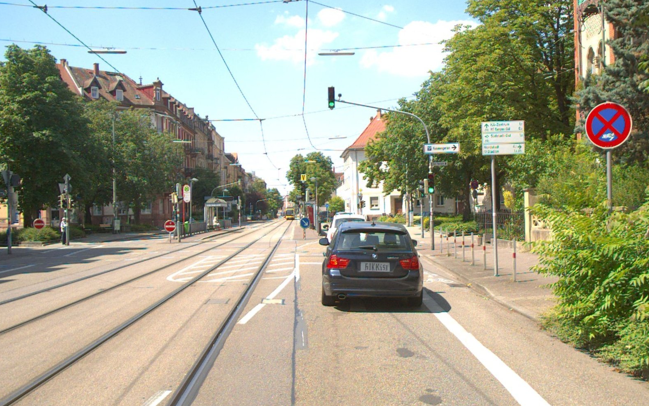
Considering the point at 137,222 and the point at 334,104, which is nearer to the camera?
the point at 334,104

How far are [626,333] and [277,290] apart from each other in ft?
26.1

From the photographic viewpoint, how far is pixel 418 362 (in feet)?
23.1

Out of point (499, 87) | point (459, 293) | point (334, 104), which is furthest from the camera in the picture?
point (499, 87)

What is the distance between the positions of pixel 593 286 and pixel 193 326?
5300 millimetres

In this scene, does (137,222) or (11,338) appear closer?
(11,338)

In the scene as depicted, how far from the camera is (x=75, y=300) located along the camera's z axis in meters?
12.8

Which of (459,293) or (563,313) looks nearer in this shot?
(563,313)

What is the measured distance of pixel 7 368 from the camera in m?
7.10

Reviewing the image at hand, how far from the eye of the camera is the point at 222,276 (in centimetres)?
1699

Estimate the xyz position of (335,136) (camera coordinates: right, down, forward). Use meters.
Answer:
(1.02, -5.96, 62.29)

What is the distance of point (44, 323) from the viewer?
10092 mm

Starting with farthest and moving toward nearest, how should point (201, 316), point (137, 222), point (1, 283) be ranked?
point (137, 222)
point (1, 283)
point (201, 316)

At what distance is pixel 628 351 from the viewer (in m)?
6.83

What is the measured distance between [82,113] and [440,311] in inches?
2048

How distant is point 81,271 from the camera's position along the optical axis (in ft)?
69.1

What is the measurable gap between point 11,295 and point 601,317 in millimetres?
12058

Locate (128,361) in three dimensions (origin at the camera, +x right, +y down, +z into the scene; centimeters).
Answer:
(-211, 163, 723)

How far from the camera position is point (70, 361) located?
7.32 metres

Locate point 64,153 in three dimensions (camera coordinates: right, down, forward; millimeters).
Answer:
(-18135, -3268, 47264)

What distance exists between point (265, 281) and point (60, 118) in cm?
3783

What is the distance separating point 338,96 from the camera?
27554 mm

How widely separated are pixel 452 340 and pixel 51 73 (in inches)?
1856
